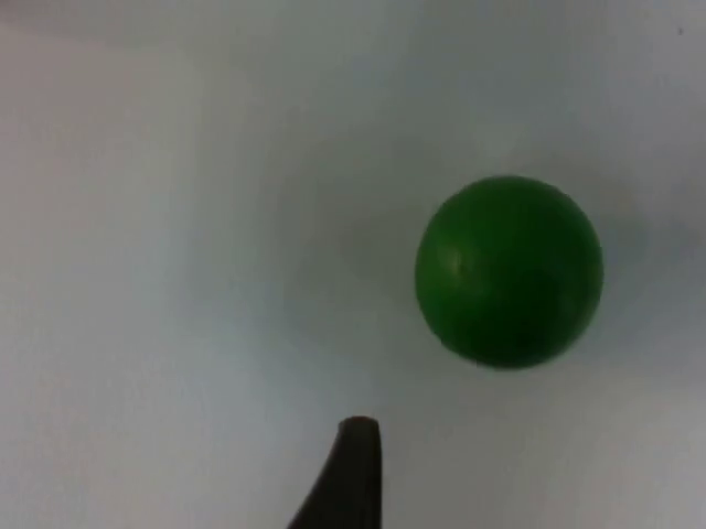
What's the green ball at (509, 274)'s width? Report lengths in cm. about 4.2cm
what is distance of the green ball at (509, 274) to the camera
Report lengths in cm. about 14.6cm
